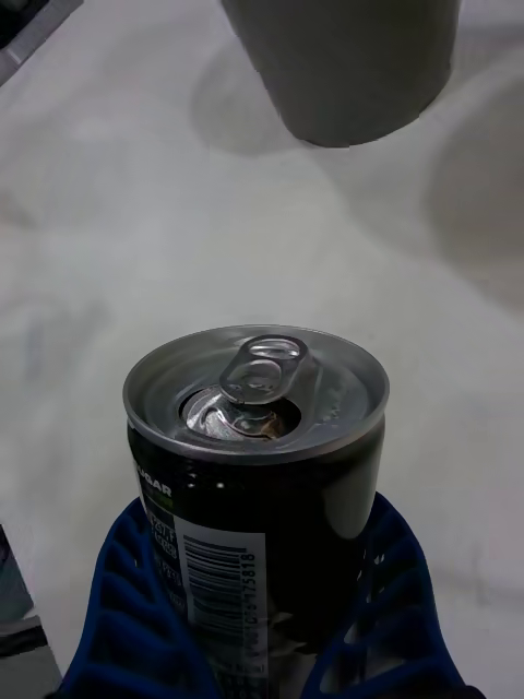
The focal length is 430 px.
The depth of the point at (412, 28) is 27.7 centimeters.
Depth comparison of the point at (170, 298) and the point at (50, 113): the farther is the point at (50, 113).
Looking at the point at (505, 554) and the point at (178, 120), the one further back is the point at (178, 120).
